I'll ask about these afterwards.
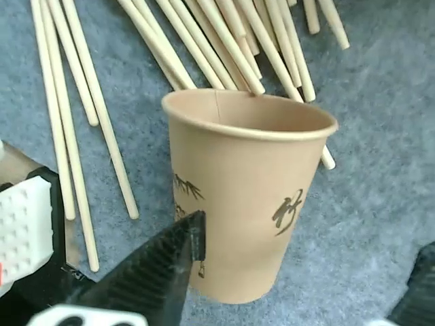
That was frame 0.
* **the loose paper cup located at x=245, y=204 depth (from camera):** 12.2 centimeters
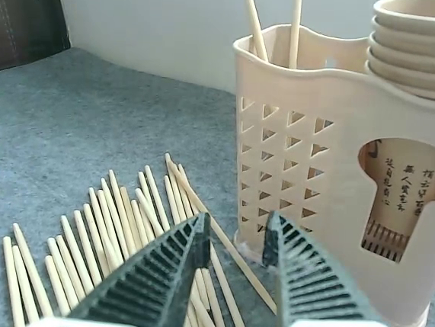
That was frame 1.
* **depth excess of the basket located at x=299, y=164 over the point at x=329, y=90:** 3.4 centimeters
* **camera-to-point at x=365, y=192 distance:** 18.1 centimeters
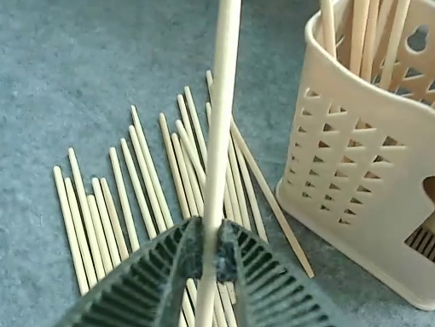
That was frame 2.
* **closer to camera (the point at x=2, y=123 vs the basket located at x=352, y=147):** the basket located at x=352, y=147
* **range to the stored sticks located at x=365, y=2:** 19.7 centimeters
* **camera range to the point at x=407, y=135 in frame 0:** 16.9 centimeters
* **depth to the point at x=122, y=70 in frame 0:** 17.6 centimeters
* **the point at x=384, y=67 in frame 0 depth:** 16.3 centimeters
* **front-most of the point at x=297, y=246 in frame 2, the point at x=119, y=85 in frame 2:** the point at x=297, y=246 in frame 2
